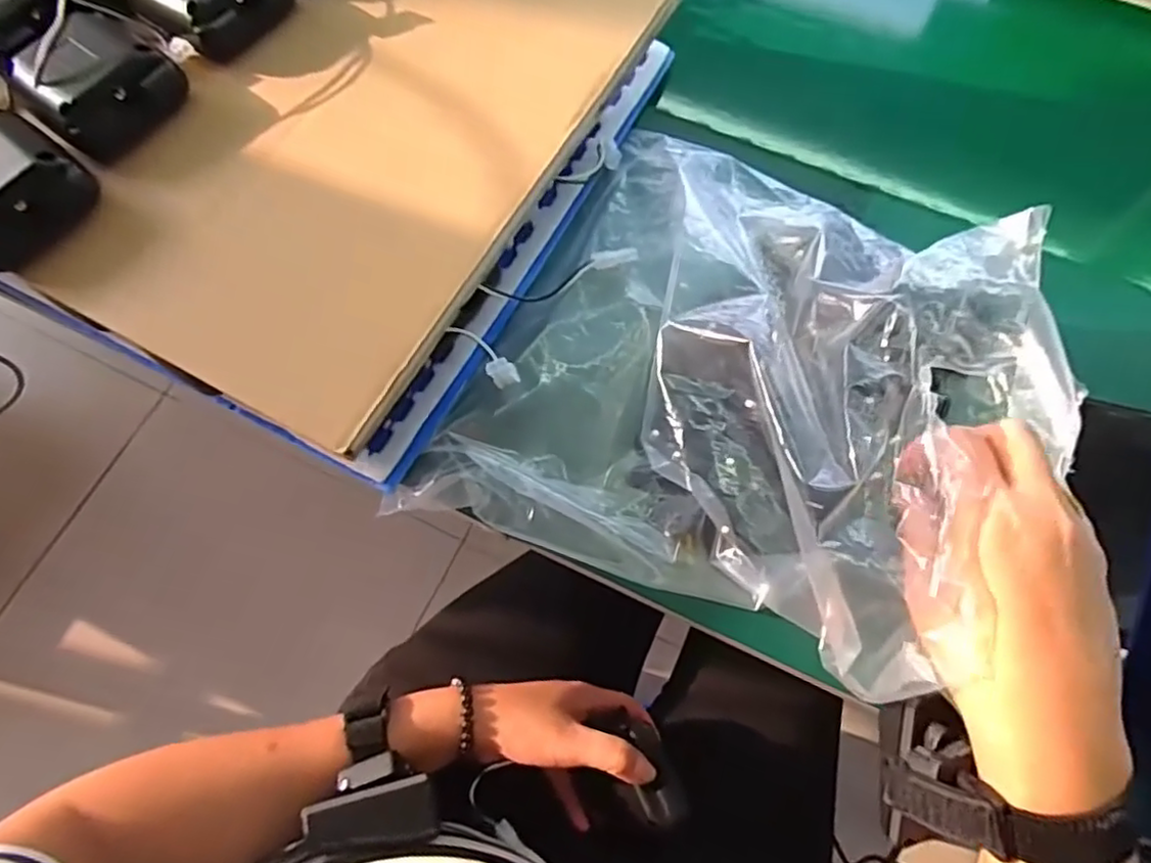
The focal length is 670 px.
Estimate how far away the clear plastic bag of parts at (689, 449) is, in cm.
32.8
